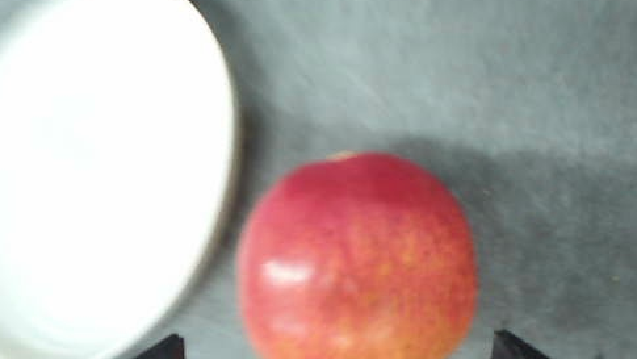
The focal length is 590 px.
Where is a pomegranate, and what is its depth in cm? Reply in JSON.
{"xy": [359, 272], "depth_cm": 16.0}
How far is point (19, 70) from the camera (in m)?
0.339
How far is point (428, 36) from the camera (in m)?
0.242
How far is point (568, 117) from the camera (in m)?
0.212
